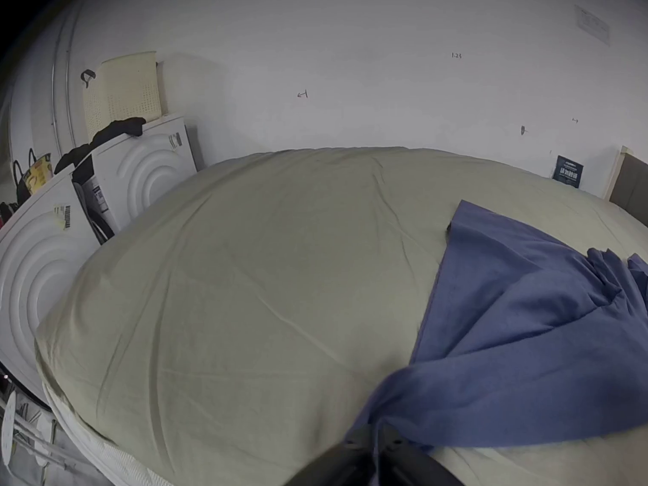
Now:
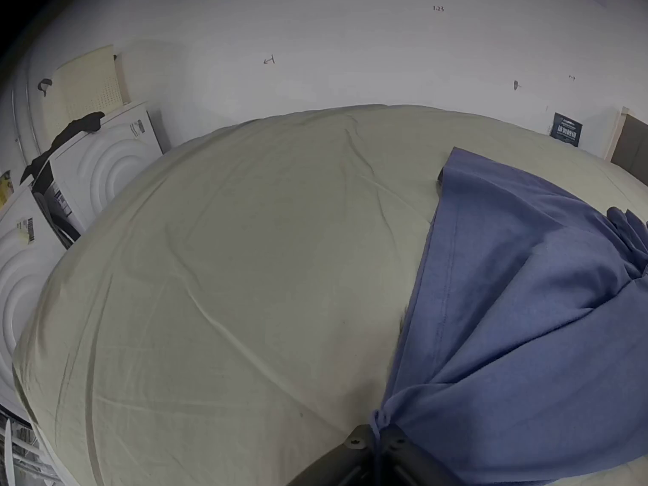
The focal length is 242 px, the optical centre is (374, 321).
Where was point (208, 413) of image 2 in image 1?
[283, 376]
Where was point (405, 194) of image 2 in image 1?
[421, 240]
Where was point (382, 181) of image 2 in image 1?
[405, 228]
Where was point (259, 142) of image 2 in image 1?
[298, 177]
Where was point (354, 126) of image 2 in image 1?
[379, 171]
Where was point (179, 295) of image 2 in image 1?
[250, 297]
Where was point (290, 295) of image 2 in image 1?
[342, 305]
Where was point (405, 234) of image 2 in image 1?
[420, 270]
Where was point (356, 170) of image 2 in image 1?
[384, 217]
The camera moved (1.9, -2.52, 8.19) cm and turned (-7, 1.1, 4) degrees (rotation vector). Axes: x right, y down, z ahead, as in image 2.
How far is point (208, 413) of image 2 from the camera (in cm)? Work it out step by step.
In image 1: (283, 376)
Lens distortion: too large to triangulate
Depth by eye ~ 11.4 cm
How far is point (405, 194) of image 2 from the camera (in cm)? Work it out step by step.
In image 1: (421, 240)
Lens distortion: too large to triangulate
Depth by eye ~ 22.9 cm
